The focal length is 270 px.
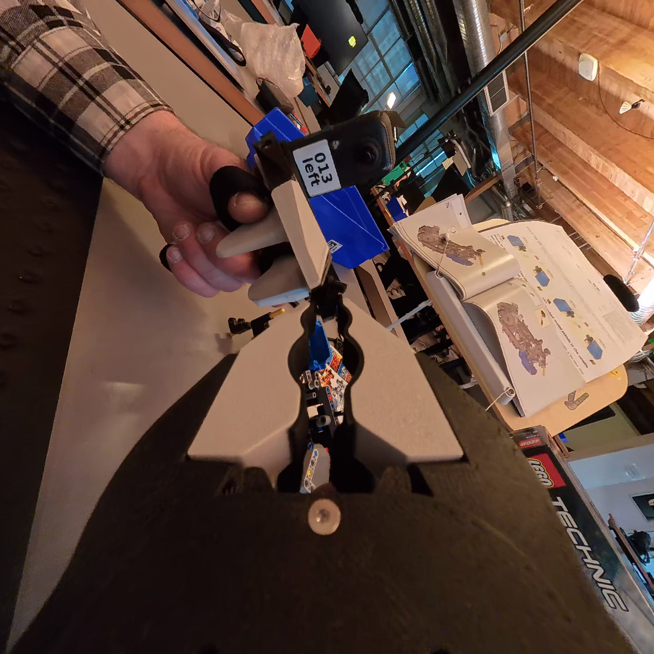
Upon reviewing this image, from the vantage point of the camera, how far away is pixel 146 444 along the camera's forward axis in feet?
0.21

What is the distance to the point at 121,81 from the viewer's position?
0.20 m

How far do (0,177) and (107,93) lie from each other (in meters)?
0.09

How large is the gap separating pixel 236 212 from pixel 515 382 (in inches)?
15.52

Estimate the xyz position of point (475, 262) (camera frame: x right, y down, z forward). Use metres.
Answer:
(0.229, -0.099, 0.423)

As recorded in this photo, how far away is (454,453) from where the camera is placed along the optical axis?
0.211 feet

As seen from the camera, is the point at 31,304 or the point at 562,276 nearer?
the point at 31,304

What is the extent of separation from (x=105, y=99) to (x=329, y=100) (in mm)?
4790

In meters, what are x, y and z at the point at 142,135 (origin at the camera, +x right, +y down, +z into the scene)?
(-0.137, -0.143, 0.204)

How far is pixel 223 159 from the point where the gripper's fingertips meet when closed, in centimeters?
12.6

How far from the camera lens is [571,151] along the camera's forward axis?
4.85 metres

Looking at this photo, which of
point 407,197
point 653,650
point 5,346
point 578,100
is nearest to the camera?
point 5,346

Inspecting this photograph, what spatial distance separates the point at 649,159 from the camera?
11.168 ft

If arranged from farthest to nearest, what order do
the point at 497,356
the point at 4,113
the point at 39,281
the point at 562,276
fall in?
the point at 562,276 > the point at 497,356 > the point at 4,113 > the point at 39,281

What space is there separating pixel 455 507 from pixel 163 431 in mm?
67

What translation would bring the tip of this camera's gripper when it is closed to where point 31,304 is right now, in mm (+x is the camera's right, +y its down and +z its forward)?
(-169, 2, 4)

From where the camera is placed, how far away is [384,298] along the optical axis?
0.78 m

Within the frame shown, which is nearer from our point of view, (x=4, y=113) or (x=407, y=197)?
(x=4, y=113)

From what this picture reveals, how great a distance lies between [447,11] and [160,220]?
640.3cm

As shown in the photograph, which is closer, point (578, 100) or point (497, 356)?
point (497, 356)

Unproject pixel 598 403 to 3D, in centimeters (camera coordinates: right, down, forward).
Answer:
(39.2, 11.0, 39.6)

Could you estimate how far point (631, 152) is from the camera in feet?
11.59

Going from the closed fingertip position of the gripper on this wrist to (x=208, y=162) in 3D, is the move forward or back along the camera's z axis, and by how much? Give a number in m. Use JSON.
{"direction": "forward", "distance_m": 0.035}

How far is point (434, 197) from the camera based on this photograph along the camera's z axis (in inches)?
80.52

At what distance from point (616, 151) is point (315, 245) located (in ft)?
18.68

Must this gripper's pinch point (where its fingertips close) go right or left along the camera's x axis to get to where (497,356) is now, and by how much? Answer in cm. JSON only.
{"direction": "right", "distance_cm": 23.8}

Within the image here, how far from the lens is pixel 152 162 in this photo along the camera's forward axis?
0.21 m
